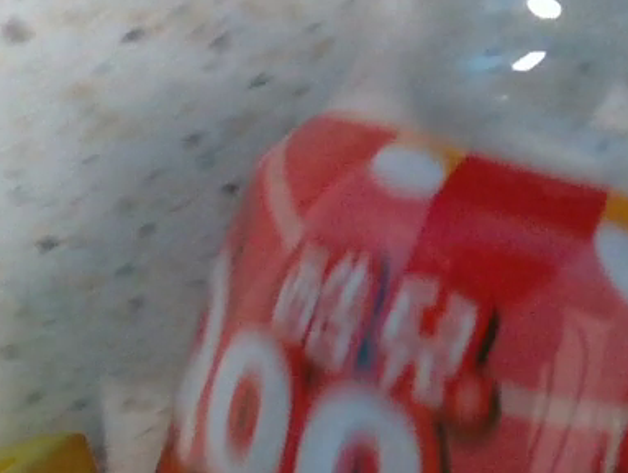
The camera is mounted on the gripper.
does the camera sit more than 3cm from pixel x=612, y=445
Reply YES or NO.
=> YES
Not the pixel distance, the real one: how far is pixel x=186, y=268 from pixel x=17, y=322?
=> Best guess: 2.5cm.
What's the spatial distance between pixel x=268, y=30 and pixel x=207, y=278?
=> It's about 3.9cm.
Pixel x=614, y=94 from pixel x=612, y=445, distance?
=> Somewhere around 7.2cm.
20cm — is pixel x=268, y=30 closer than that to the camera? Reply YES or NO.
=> YES
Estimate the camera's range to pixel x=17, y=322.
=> Approximately 9.7cm.
